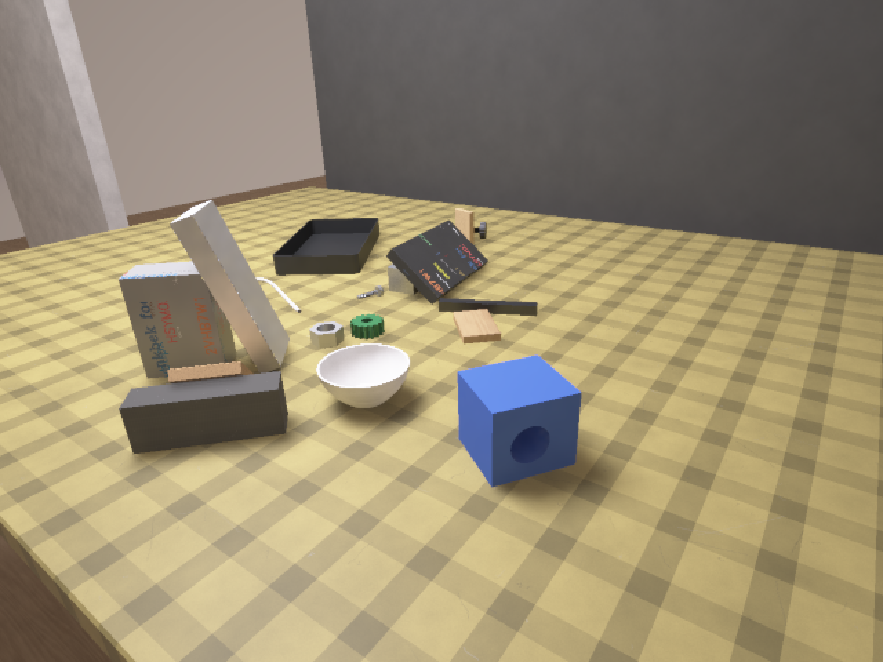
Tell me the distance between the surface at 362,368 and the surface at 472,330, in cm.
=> Approximately 14.4 centimeters
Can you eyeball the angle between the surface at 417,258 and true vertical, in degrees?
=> Approximately 49°
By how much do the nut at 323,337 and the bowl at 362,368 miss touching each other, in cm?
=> Approximately 7.8 centimeters
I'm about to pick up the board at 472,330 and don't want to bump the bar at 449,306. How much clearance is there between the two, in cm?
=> Approximately 0.6 centimeters
